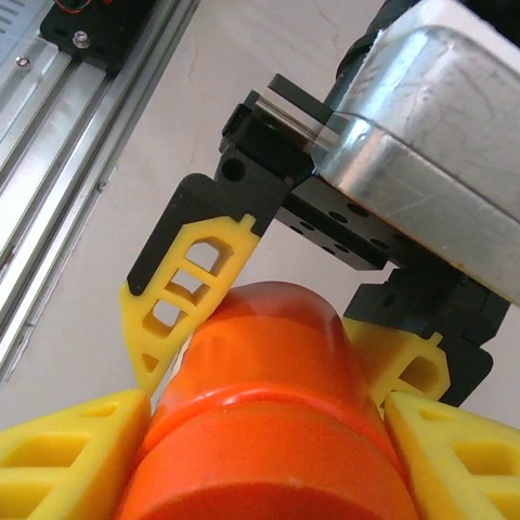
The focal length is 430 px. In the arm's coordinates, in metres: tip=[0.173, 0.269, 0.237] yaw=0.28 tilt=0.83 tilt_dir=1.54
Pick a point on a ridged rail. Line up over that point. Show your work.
Ridged rail: pixel (15, 163)
Where the gripper would land: (267, 412)
Offset right in the picture ≈ -0.121 m
Offset up in the picture ≈ 0.168 m
Picture right, in the arm's axes = (cos(yaw), sin(yaw)) = (cos(0.28), sin(0.28)) = (0.961, 0.276)
Picture up, in the arm's axes = (-sin(yaw), cos(yaw)) = (-0.276, 0.961)
Move = offset right × picture right + offset up × picture up = -0.121 × (0.961, 0.276) + 0.168 × (-0.276, 0.961) = (-0.163, 0.128) m
New position = tip + move = (0.173, 0.269) + (-0.163, 0.128) = (0.010, 0.397) m
Distance to move = √((-0.163)² + 0.128²) = 0.207 m
Lined up to begin with (within 0.02 m)? 0.207 ≥ 0.02, so no
